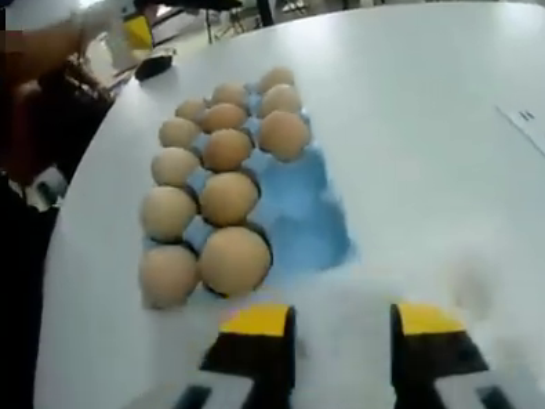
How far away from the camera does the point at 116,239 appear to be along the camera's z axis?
25.6 cm

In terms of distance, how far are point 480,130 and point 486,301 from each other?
0.606 feet

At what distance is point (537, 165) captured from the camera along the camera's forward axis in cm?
17.2

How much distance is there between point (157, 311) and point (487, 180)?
25.8 centimetres

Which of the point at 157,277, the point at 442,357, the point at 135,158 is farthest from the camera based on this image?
the point at 135,158

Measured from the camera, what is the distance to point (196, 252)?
183 millimetres

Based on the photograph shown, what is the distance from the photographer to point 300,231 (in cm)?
18.0

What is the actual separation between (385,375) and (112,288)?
0.219 metres

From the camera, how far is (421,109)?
0.256 metres

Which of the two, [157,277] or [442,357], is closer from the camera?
[442,357]

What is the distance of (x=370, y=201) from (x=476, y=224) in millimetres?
81

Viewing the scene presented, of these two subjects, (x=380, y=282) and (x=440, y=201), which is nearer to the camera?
(x=380, y=282)

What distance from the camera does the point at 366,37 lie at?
0.407 m

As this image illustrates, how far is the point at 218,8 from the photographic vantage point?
0.259 metres

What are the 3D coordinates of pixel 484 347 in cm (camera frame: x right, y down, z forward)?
(9.4, 7.3, 9.8)

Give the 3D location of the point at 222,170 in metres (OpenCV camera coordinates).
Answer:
(-0.038, -0.024, 0.215)

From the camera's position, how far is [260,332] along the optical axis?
0.299 feet

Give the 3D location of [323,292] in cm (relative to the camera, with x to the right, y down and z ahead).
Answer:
(2.5, 4.6, 14.4)

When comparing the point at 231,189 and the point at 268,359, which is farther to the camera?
the point at 231,189

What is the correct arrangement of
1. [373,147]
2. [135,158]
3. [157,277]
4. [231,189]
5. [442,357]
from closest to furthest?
[442,357]
[157,277]
[231,189]
[373,147]
[135,158]

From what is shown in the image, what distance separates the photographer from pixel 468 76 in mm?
273

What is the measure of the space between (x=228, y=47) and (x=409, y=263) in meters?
0.560
